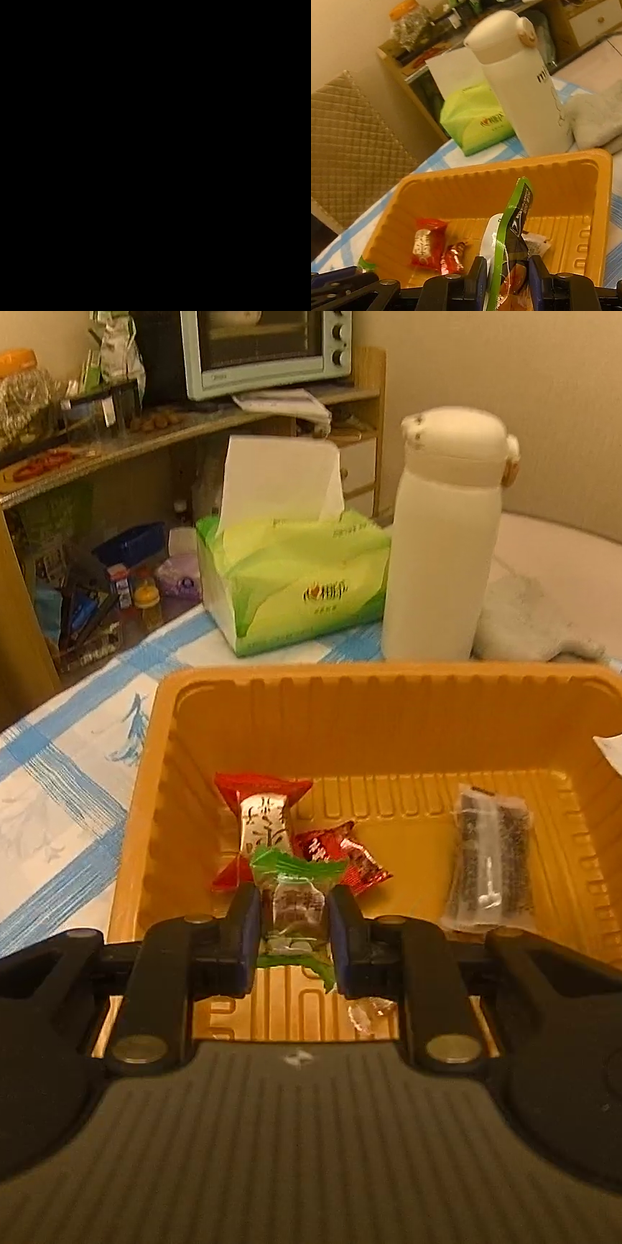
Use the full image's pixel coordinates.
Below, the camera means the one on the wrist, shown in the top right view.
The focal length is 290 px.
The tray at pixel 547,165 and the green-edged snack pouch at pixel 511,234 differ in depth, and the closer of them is the green-edged snack pouch.
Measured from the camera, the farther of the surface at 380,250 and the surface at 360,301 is the surface at 380,250.
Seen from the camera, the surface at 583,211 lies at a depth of 27.5 cm.
